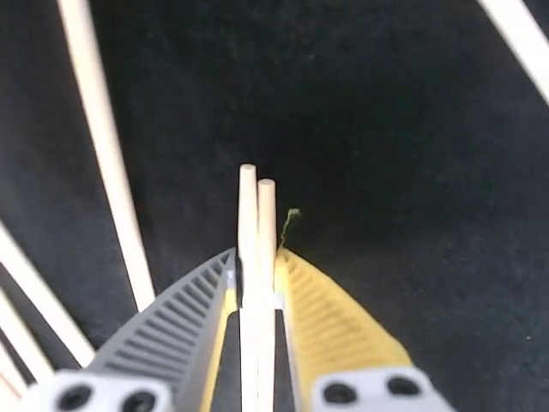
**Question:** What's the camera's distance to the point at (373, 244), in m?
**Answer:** 0.123 meters or so.

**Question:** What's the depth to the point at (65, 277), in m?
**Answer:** Depth: 0.129 meters.

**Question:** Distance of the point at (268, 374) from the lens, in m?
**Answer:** The depth is 0.140 meters.

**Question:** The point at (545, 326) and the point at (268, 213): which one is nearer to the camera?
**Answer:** The point at (268, 213), I think.

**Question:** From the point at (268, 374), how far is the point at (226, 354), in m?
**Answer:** Estimated: 0.016 meters.

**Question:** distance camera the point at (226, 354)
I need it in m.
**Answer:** About 0.142 meters from the camera.

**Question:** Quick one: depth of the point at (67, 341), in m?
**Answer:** 0.142 meters.

